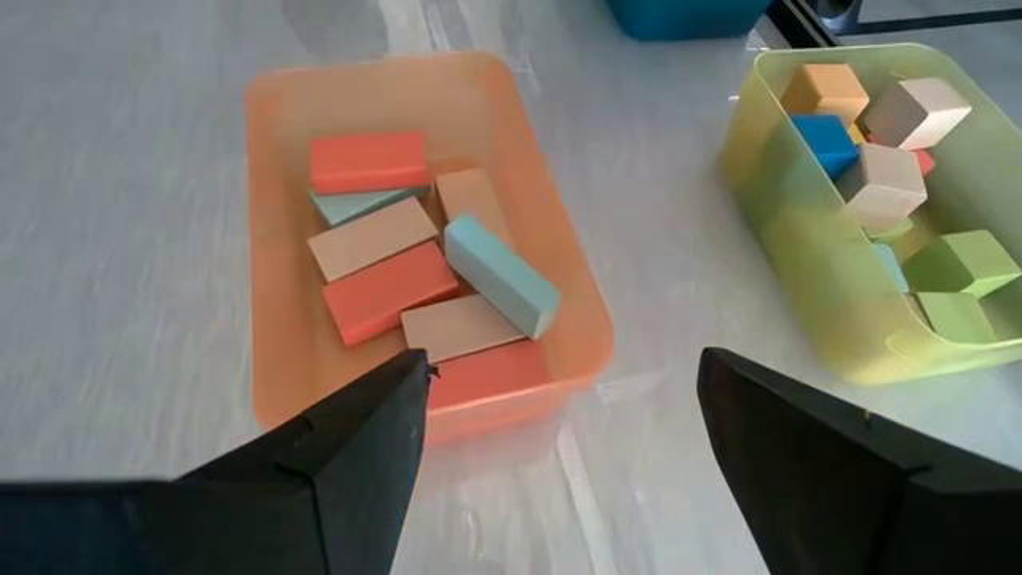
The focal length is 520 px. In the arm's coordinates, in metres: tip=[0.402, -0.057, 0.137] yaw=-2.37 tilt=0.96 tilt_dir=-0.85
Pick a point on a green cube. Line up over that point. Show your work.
Green cube: pixel (963, 264)
Spot straight below the gripper: (513, 509)
Error right in the image ≈ 0.233 m
Error up in the image ≈ 0.115 m
Image right, in the arm's axes = (cos(yaw), sin(yaw)) = (cos(-2.37), sin(-2.37)) = (-0.717, -0.697)
Image up, in the arm's axes = (-sin(yaw), cos(yaw)) = (0.697, -0.717)
Move = error right × image right + error up × image up = 0.233 × (-0.717, -0.697) + 0.115 × (0.697, -0.717) = (-0.087, -0.245) m
New position = tip + move = (0.402, -0.057) + (-0.087, -0.245) = (0.315, -0.302) m
Length of the move = √((-0.087)² + (-0.245)²) = 0.260 m
Lined up to begin with (within 0.02 m)? 0.260 ≥ 0.02, so no
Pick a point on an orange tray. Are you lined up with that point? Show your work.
Orange tray: pixel (444, 95)
Spot straight below the gripper: (513, 509)
Error right in the image ≈ -0.040 m
Error up in the image ≈ 0.195 m
Image right, in the arm's axes = (cos(yaw), sin(yaw)) = (cos(-2.37), sin(-2.37)) = (-0.717, -0.697)
Image up, in the arm's axes = (-sin(yaw), cos(yaw)) = (0.697, -0.717)
Move = error right × image right + error up × image up = -0.040 × (-0.717, -0.697) + 0.195 × (0.697, -0.717) = (0.165, -0.112) m
New position = tip + move = (0.402, -0.057) + (0.165, -0.112) = (0.567, -0.169) m
Length of the move = √(0.165² + (-0.112)²) = 0.199 m
Lined up (within 0.02 m)? 0.199 ≥ 0.02, so no
